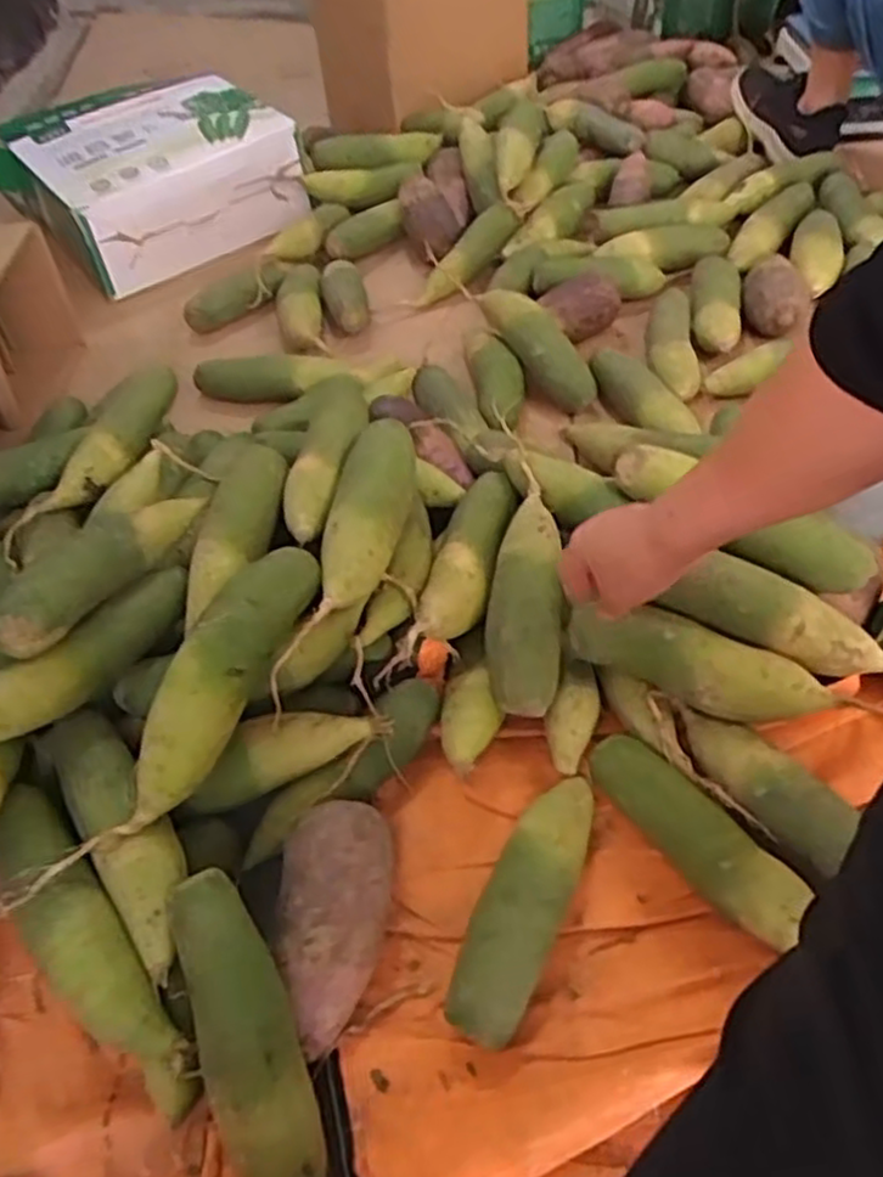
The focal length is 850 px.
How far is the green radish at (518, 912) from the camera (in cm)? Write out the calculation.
Edge pixels: (580, 776), (468, 1039)
Physical span ~ 20.0 cm
Apparent span = sqrt((580 - 468)**2 + (1039 - 776)**2) = 286 px
Distance = focal length * physical span / apparent span = 850 * 20.0 / 286 = 59.4 cm
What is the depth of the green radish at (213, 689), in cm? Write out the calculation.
Edge pixels: (294, 547), (129, 829)
Physical span ~ 23.3 cm
Apparent span = sqrt((294 - 129)**2 + (829 - 547)**2) = 327 px
Distance = focal length * physical span / apparent span = 850 * 23.3 / 327 = 60.6 cm
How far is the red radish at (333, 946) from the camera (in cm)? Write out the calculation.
Edge pixels: (345, 800), (313, 1061)
Physical span ~ 17.9 cm
Apparent span = sqrt((345 - 313)**2 + (1061 - 800)**2) = 263 px
Distance = focal length * physical span / apparent span = 850 * 17.9 / 263 = 57.9 cm
